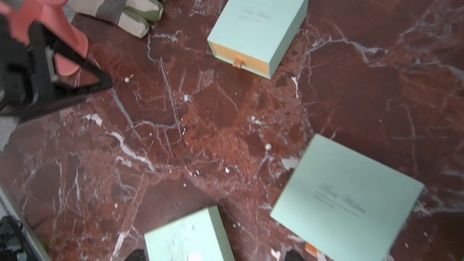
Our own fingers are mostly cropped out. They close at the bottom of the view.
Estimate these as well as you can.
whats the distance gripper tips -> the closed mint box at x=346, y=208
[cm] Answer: ~14.1 cm.
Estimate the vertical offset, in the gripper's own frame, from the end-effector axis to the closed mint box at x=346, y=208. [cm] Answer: Down by 3.0 cm.
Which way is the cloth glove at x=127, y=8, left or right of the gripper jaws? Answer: Left.
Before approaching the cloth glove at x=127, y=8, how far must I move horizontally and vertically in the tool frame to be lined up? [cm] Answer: Left by 16.6 cm, up by 15.6 cm.
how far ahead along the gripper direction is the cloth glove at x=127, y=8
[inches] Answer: ~14.3 in.
